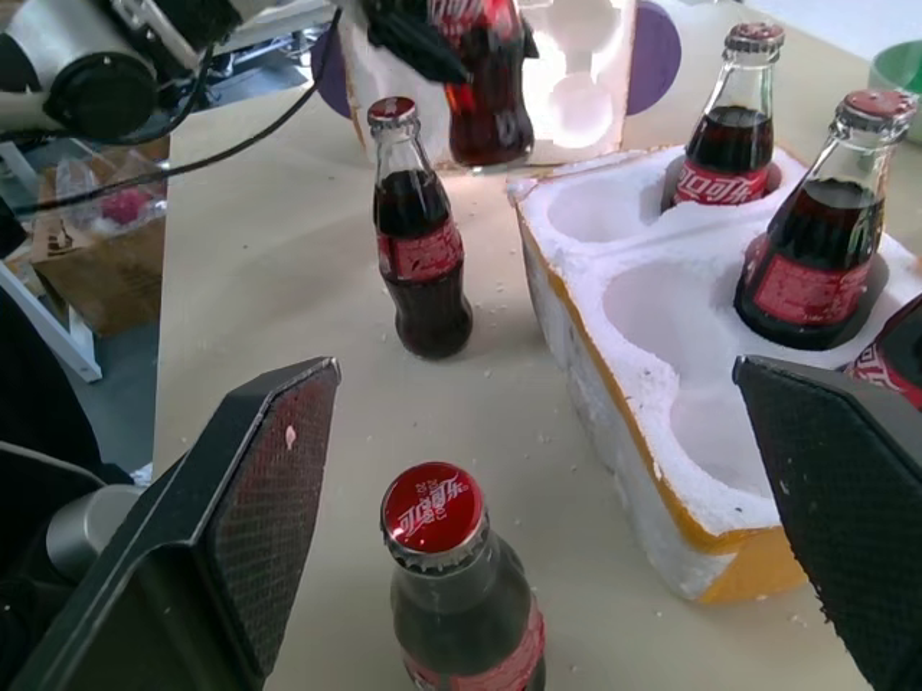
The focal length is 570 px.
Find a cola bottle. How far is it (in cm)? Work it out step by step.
Location: (421, 251)
Endpoints: (400, 96), (434, 357)
Apparent size = √((434 - 400)² + (357 - 96)²) = 263 px
True size ≈ 17.0 cm
Distance = focal length · true size / apparent size = 570 · 17.0 / 263 = 36.8 cm
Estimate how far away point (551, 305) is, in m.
0.35
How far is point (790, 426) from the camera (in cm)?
8.4
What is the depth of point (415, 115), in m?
0.30
